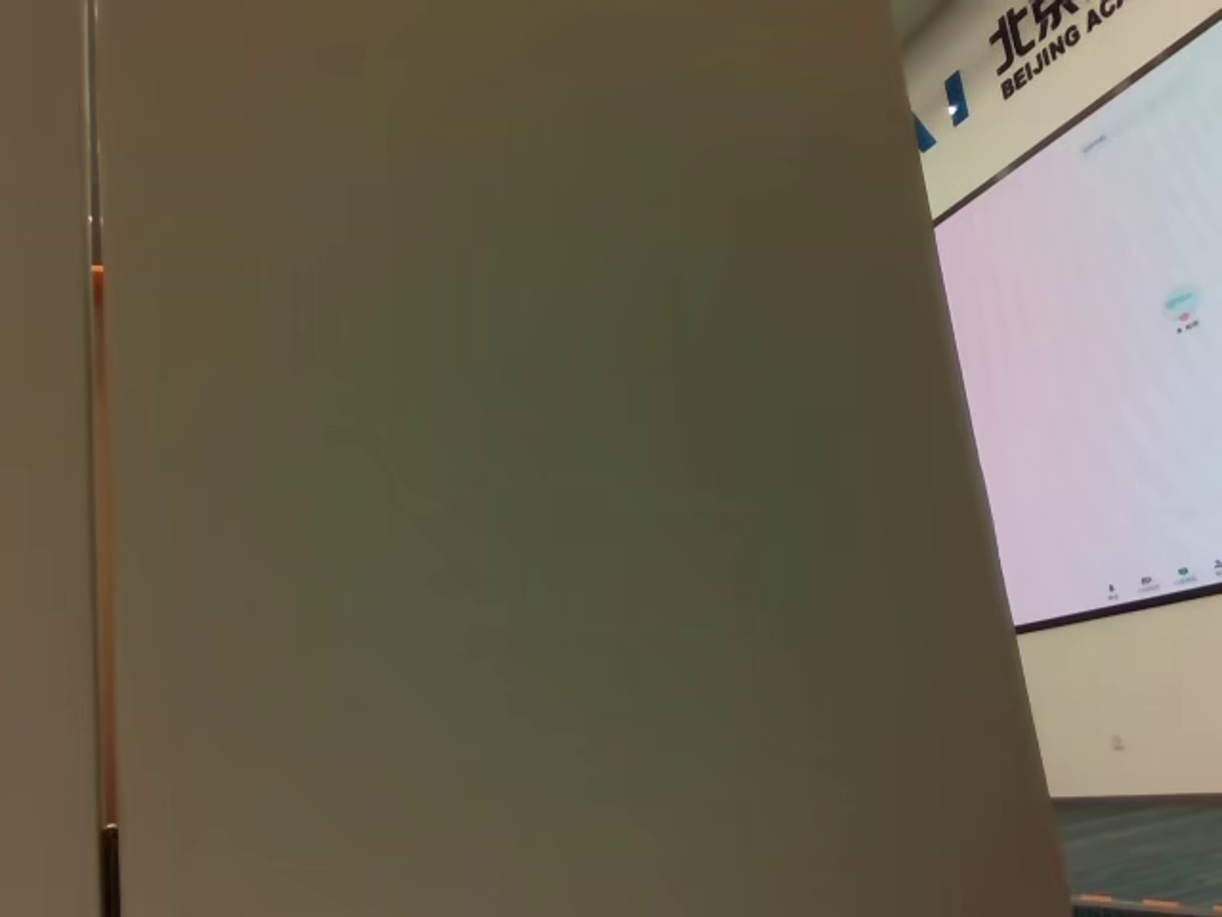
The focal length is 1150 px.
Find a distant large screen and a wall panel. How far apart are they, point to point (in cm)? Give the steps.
Distant large screen: at (1108, 363), depth ≈ 336.6 cm
Wall panel: at (495, 461), depth ≈ 45.3 cm
Difference in the image plane ≈ 147.6 cm
Depth difference = 336.6 - 45.3 = 291.3 cm
Distance = √(difference in the image plane² + depth difference²) = √(147.6² + 291.3²) = 326.6 cm
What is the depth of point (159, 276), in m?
0.419
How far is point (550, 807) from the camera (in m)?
0.446
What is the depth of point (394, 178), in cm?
45.1
